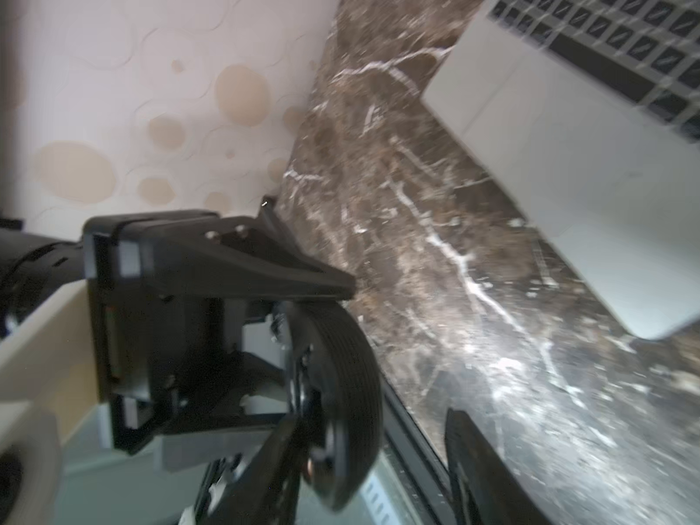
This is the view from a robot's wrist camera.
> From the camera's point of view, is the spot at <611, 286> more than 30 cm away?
no
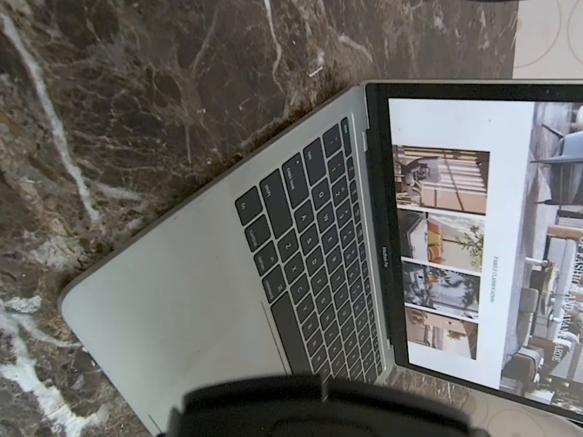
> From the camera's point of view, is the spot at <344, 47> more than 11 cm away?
yes
